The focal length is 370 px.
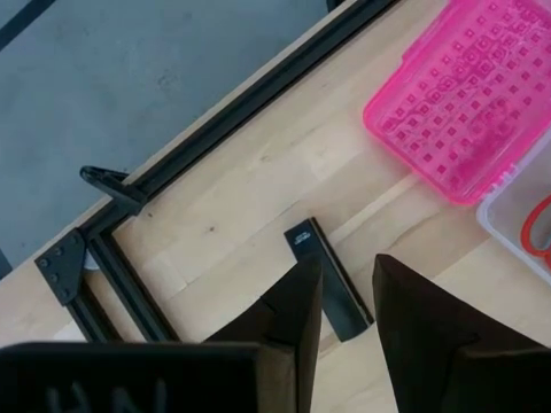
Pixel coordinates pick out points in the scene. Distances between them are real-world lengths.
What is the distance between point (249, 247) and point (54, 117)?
135.9 centimetres

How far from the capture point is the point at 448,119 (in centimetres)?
35.3

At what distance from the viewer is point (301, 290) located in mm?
80

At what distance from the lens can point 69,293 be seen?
41.3 cm

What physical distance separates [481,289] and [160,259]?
0.335 m

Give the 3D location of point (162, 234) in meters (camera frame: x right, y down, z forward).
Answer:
(-0.122, 0.031, 0.422)

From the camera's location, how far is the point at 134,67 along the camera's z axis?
1.384 metres

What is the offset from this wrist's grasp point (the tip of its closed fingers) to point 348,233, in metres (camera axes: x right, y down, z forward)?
(0.053, 0.007, 0.266)

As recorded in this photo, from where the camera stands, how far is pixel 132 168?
4.433 feet

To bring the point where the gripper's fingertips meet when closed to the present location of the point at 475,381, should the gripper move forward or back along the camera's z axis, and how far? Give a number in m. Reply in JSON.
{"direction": "back", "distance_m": 0.061}

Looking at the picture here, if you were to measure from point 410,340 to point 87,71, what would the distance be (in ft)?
5.305

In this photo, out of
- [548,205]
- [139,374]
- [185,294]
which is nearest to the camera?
[139,374]

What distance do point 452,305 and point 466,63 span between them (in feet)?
1.188

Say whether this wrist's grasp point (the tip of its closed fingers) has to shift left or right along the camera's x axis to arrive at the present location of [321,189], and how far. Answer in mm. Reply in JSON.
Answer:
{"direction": "right", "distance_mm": 27}

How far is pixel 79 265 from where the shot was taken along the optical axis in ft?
1.358

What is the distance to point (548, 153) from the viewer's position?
0.330m

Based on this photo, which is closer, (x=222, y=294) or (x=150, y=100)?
(x=222, y=294)

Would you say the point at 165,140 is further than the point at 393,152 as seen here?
Yes

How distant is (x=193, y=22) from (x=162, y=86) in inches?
9.83

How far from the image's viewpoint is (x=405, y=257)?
359mm

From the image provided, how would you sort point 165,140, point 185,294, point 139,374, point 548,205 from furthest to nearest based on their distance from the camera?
point 165,140, point 185,294, point 548,205, point 139,374

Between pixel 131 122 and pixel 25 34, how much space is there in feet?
1.874

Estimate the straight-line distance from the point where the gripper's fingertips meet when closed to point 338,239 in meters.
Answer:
0.273

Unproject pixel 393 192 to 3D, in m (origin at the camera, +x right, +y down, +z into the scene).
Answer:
(0.119, -0.014, 0.366)

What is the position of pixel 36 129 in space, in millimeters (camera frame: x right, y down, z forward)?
(-877, -285, 1463)

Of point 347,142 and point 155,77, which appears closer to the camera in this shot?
point 347,142

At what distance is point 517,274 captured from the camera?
0.331 metres
